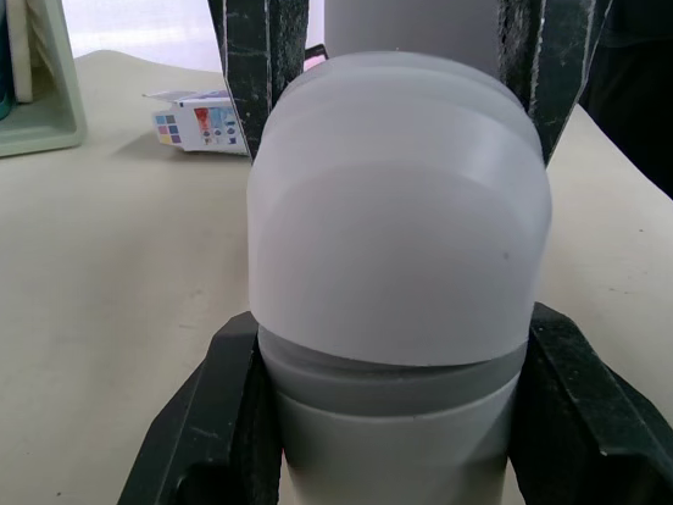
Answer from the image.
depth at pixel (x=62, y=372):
6.7 inches
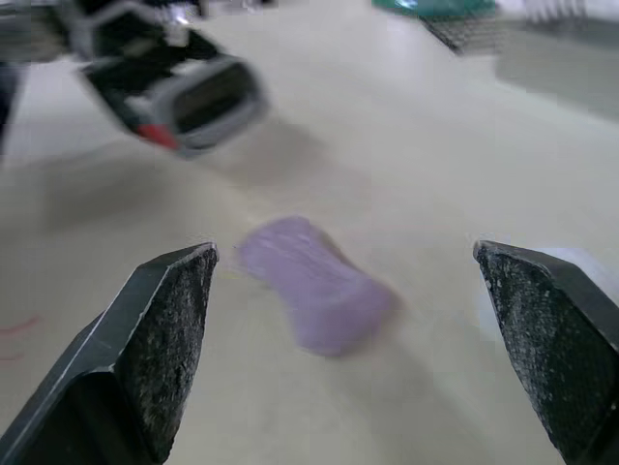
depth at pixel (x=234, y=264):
8.5 inches
